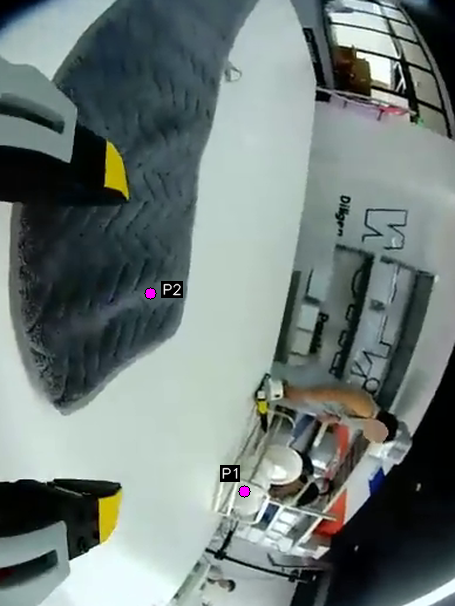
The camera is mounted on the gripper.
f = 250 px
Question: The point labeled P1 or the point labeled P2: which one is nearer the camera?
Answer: The point labeled P2 is in front.

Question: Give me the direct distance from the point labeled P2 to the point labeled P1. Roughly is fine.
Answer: Looks like 29 in.

